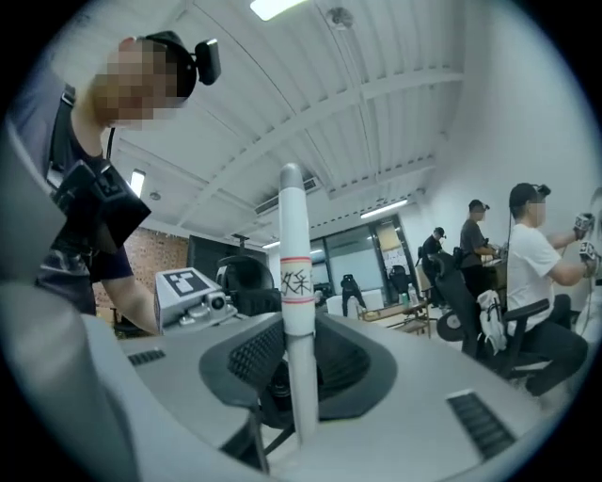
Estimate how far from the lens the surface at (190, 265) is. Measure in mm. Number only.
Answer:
1253
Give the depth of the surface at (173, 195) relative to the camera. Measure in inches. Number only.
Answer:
86.6
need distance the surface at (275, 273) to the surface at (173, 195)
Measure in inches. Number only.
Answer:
157.1
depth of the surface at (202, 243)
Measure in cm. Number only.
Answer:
144.3
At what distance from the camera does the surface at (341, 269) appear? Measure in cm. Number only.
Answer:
444.6
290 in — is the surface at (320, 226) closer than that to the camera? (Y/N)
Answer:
Y.
